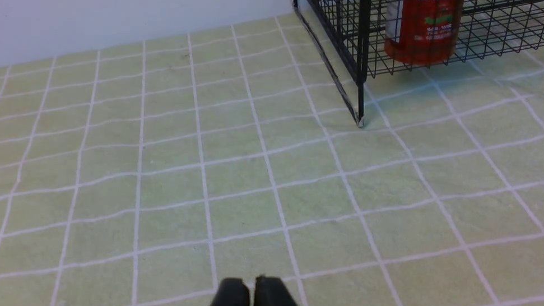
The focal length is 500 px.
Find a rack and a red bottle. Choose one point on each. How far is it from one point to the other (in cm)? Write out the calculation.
Rack: pixel (522, 15), depth ~ 48.8 cm
Red bottle: pixel (425, 2), depth ~ 33.5 cm
Offset across the image ~ 15.5 cm
Depth offset = 48.8 - 33.5 = 15.3 cm
Distance = sqrt(offset across the image**2 + depth offset**2) = sqrt(15.5**2 + 15.3**2) = 21.8 cm
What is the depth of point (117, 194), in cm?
36.9
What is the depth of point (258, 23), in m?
0.552
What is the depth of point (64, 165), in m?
0.404
